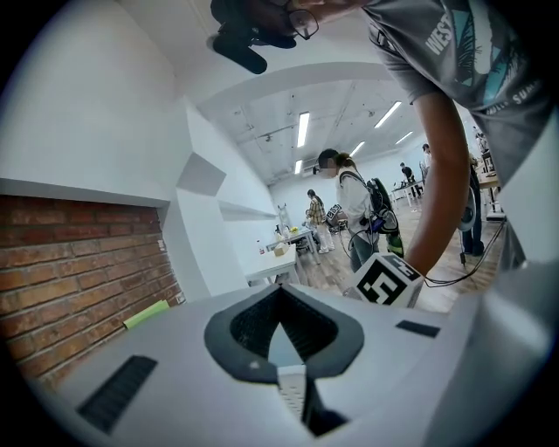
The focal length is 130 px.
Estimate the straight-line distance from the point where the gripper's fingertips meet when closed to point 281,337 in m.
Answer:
0.411

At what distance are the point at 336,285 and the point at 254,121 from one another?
319.8cm

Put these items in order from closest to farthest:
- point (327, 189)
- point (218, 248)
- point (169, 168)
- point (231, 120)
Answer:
point (169, 168) → point (218, 248) → point (231, 120) → point (327, 189)

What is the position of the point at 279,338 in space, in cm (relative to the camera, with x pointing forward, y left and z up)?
(35.1, -0.1, -38.6)

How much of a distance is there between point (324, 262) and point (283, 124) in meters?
3.158

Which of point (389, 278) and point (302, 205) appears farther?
point (302, 205)

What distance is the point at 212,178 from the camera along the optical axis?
83.7cm

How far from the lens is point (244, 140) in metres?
2.614

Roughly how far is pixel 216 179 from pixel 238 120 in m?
1.926

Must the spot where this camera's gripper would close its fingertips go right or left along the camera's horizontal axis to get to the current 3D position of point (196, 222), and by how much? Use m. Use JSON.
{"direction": "left", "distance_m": 0.480}

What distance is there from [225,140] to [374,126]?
14.866 feet

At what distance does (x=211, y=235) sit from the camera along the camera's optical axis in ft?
2.575

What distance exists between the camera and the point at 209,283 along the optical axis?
1.978 ft

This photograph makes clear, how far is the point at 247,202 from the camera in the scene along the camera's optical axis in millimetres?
1930

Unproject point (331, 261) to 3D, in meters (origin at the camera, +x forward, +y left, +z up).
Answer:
(2.580, -1.081, -0.838)

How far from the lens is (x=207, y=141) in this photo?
759mm

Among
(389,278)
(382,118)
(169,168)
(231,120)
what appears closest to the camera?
(389,278)

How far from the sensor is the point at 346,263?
226.6 centimetres

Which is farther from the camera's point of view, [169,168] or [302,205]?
[302,205]

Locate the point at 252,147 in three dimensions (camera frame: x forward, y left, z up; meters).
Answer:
(2.992, 0.661, 1.847)

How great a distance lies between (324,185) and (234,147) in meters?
3.626

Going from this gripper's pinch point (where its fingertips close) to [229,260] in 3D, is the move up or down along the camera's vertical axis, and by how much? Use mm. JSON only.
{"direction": "down", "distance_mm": 224}

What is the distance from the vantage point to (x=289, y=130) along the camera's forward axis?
285.5cm

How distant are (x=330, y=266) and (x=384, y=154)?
529.4 centimetres

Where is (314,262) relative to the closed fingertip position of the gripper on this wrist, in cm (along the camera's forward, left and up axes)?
(274.9, -77.1, -87.7)

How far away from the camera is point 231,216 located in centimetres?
160.3

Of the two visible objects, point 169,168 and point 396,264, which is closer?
point 396,264
